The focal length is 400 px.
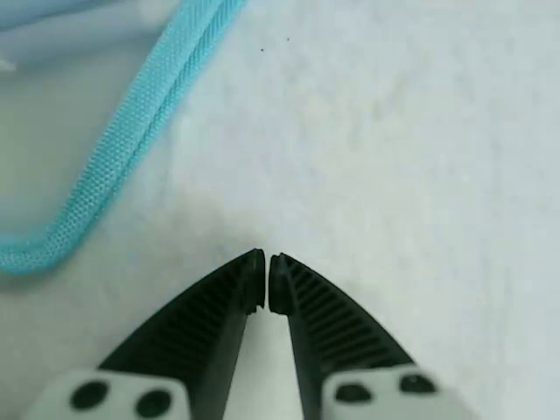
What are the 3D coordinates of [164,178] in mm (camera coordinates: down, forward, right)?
(-11, 165, -47)

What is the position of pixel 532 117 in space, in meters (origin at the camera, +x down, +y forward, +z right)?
(-0.038, 0.174, 0.112)

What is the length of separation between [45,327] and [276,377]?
0.307ft

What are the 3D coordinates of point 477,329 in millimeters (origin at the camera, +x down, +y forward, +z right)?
(50, 162, 82)

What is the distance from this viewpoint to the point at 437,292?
163mm

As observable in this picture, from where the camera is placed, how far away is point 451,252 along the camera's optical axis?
165mm

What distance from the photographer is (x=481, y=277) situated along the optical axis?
0.539 feet

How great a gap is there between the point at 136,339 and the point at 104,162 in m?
0.089

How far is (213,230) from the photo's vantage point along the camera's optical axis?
16.2 cm

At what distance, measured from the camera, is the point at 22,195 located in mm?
157

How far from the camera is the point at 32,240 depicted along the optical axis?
0.510ft

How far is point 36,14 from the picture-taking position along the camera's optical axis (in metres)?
0.165

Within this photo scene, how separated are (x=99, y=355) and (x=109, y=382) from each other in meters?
0.092

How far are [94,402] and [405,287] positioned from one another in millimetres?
124

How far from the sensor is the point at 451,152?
17.0cm

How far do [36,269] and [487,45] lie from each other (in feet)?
0.695

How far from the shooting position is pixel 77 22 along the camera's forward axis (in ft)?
0.545

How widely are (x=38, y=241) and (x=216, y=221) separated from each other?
2.71 inches
